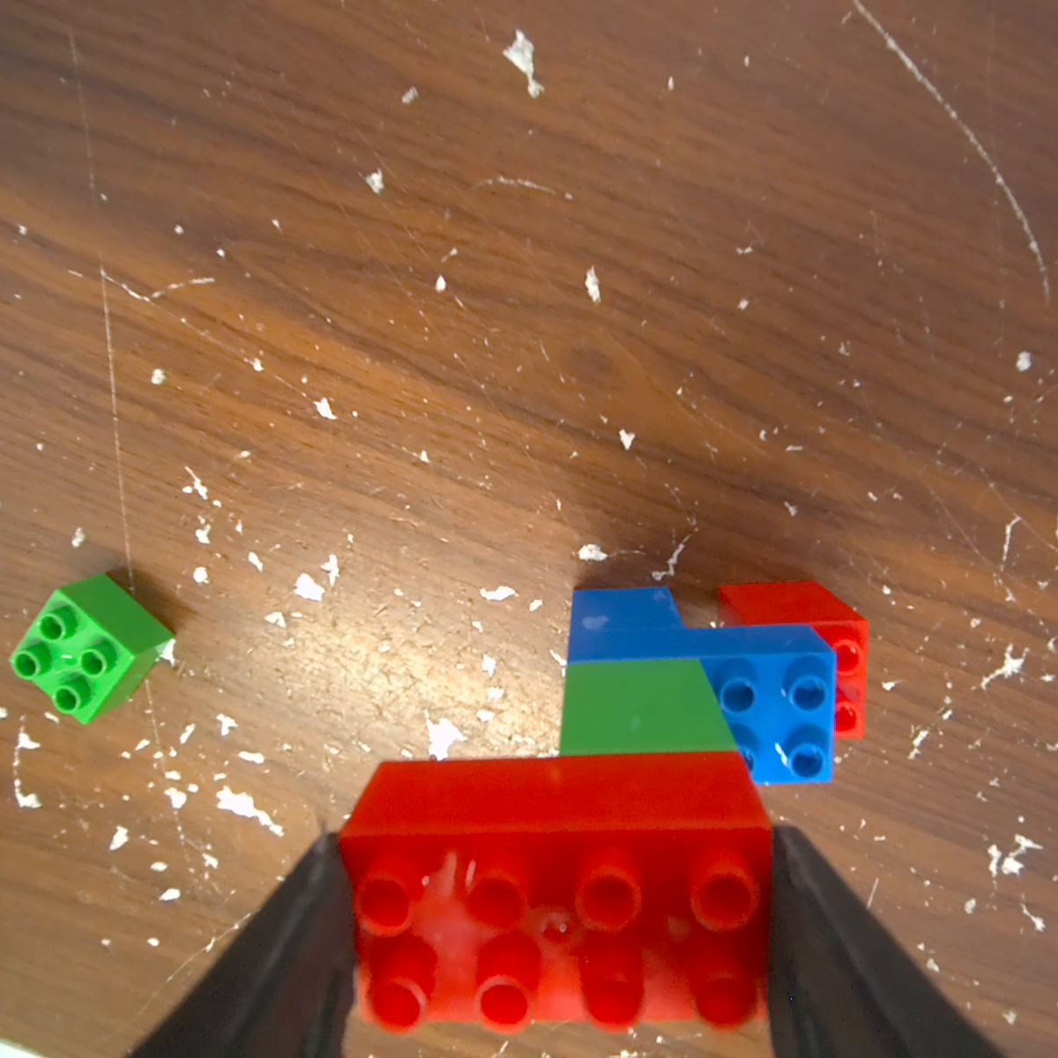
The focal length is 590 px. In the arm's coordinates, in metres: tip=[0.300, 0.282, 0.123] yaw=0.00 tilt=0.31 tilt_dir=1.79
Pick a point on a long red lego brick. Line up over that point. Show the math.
Long red lego brick: at (563, 887)
Where the gripper would land: (546, 872)
Offset right in the image ≈ 0.003 m
Offset up in the image ≈ 0.007 m (measured parallel to the ground, though from here the point appears below the landing spot)
Image right, in the arm's axes = (cos(yaw), sin(yaw)) = (cos(0.00), sin(0.00)) = (1.000, 0.000)
Image up, in the arm's axes = (-sin(yaw), cos(yaw)) = (0.000, 1.000)
Move = offset right × image right + offset up × image up = 0.003 × (1.000, 0.000) + 0.007 × (0.000, 1.000) = (0.003, 0.007) m
Target = tip + move = (0.300, 0.282) + (0.003, 0.007) = (0.303, 0.289) m
Distance to move = √(0.003² + 0.007²) = 0.008 m
Lined up to begin with (within 0.02 m)? 0.008 < 0.02, so yes
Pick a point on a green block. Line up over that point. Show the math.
Green block: at (87, 651)
Where the gripper would land: (546, 872)
Offset right in the image ≈ -0.153 m
Offset up in the image ≈ 0.000 m
Image right, in the arm's axes = (cos(yaw), sin(yaw)) = (cos(0.00), sin(0.00)) = (1.000, 0.000)
Image up, in the arm's axes = (-sin(yaw), cos(yaw)) = (0.000, 1.000)
Move = offset right × image right + offset up × image up = -0.153 × (1.000, 0.000) + 0.000 × (0.000, 1.000) = (-0.153, 0.000) m
Target = tip + move = (0.300, 0.282) + (-0.153, 0.000) = (0.147, 0.282) m
Distance to move = √((-0.153)² + 0.000²) = 0.153 m
Lined up to begin with (within 0.02 m)? 0.153 ≥ 0.02, so no
